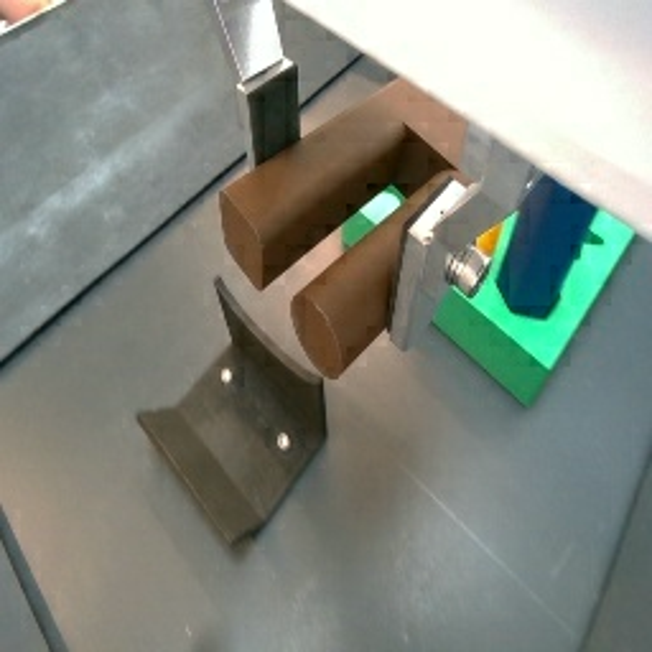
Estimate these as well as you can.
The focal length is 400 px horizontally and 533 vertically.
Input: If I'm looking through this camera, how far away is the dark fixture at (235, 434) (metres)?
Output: about 0.348 m
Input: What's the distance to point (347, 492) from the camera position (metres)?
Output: about 0.325 m
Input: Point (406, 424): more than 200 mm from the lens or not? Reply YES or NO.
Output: YES
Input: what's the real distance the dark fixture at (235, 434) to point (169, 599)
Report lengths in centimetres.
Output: about 10.6 cm
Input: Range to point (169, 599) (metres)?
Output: about 0.297 m
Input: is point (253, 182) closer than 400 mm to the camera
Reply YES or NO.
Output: YES
